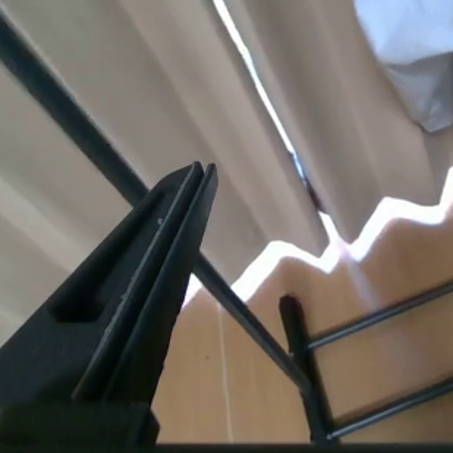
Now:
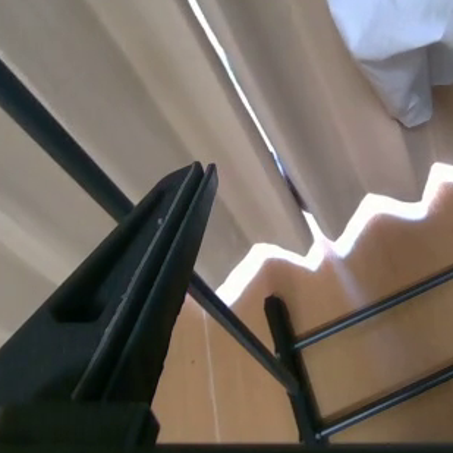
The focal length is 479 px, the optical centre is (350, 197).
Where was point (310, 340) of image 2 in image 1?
[323, 341]
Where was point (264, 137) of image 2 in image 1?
[284, 137]
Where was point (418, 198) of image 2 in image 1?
[436, 203]
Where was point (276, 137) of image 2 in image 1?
[296, 137]
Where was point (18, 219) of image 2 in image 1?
[42, 211]
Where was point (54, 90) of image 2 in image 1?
[82, 86]
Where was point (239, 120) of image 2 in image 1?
[261, 121]
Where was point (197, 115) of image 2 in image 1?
[220, 114]
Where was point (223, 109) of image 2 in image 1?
[246, 109]
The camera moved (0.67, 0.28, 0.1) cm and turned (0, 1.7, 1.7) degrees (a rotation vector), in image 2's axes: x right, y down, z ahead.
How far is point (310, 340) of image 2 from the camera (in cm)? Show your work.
In image 1: (323, 341)
Lens distortion: small
Corrected for the turn = (323, 341) rotated by (0, -1.7, -1.7) degrees = (313, 342)
Disparity in x = 313 − 310 = 3 px, too small to triangulate
Estimated depth ≈ 82.3 cm
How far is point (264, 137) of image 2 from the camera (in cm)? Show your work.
In image 1: (284, 137)
Lens distortion: small
Corrected for the turn = (284, 137) rotated by (0, -1.7, -1.7) degrees = (268, 139)
Disparity in x = 268 − 264 = 4 px, too small to triangulate
Estimated depth ≈ 67.5 cm
